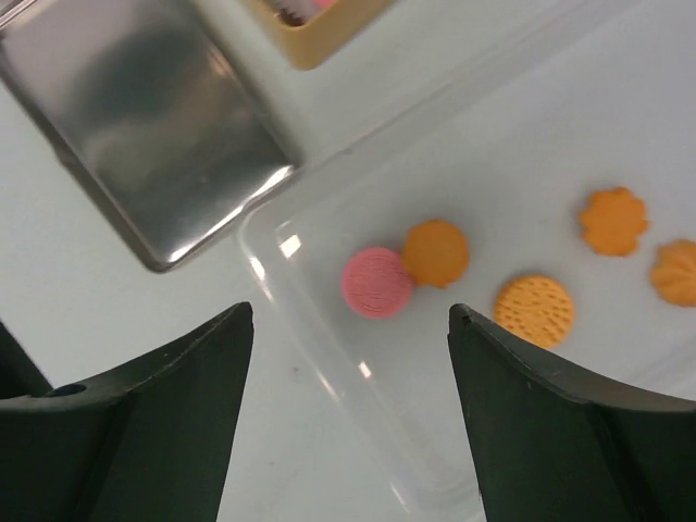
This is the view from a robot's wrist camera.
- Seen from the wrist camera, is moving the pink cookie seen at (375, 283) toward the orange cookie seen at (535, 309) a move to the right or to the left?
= right
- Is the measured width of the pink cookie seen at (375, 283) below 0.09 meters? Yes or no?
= yes
